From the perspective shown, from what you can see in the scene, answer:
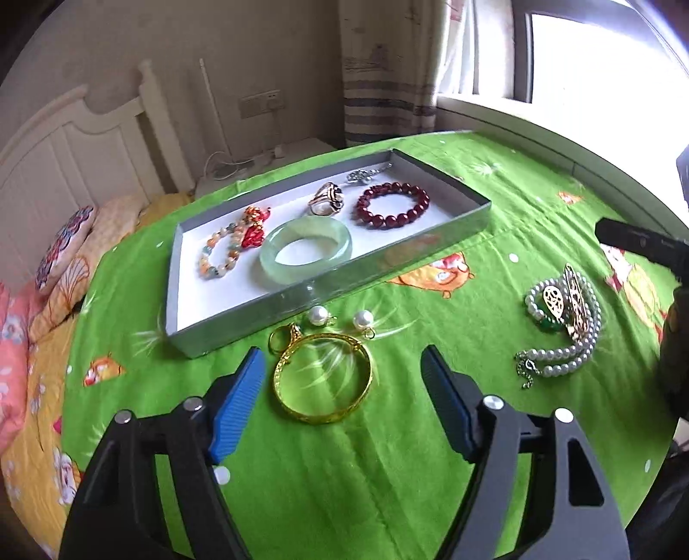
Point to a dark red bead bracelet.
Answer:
(393, 205)

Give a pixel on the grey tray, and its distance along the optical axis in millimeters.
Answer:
(267, 302), 167 millimeters

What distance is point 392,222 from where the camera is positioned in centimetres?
24.1

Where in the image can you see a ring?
(328, 197)

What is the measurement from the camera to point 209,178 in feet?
2.760

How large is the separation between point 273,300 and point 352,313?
5.6cm

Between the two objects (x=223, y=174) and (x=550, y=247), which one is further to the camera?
(x=223, y=174)

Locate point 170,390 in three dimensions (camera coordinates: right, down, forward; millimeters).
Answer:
(-127, 78, 154)

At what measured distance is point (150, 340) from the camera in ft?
0.613

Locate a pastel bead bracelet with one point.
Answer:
(218,254)

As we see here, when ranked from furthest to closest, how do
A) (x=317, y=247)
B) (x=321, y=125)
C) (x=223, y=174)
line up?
(x=321, y=125) → (x=223, y=174) → (x=317, y=247)

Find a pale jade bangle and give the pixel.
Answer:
(307, 250)

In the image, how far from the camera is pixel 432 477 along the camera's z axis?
0.348 feet

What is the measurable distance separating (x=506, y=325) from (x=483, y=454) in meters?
0.137

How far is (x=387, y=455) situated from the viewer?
0.119m

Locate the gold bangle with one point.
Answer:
[323, 379]

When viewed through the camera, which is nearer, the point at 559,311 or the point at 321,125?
the point at 559,311

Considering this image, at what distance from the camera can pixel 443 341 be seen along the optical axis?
6.38 inches

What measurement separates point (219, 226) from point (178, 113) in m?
0.836

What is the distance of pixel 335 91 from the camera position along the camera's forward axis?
2.917ft

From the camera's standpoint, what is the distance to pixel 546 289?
0.166 metres

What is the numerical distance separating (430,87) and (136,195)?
105.3 centimetres

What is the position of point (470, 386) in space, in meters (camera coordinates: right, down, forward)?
(0.043, 0.035, 0.078)
